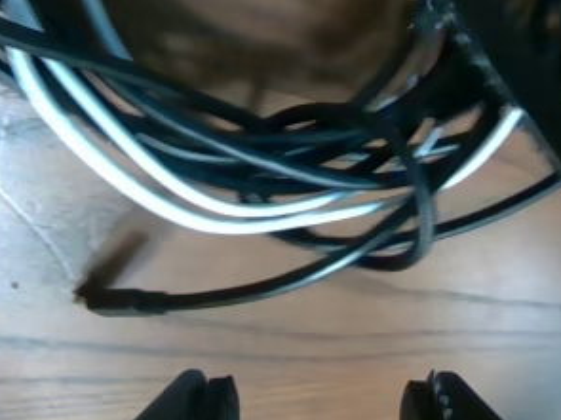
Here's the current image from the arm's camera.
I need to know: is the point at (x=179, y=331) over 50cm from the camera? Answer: no
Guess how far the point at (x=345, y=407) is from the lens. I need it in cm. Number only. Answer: 27.6
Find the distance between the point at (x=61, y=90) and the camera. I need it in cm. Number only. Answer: 13.5
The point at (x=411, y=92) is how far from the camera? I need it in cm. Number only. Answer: 18.2
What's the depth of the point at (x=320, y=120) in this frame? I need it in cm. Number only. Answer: 17.5
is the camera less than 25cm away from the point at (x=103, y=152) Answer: yes
